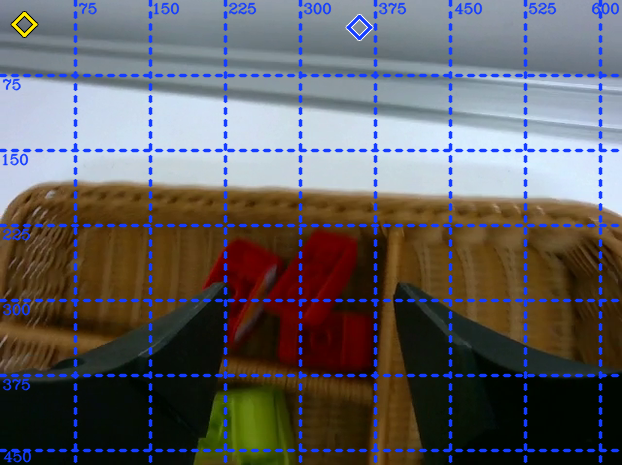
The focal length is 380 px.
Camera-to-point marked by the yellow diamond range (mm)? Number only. 365
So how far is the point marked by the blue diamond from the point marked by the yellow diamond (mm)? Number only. 330
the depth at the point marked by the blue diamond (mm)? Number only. 273
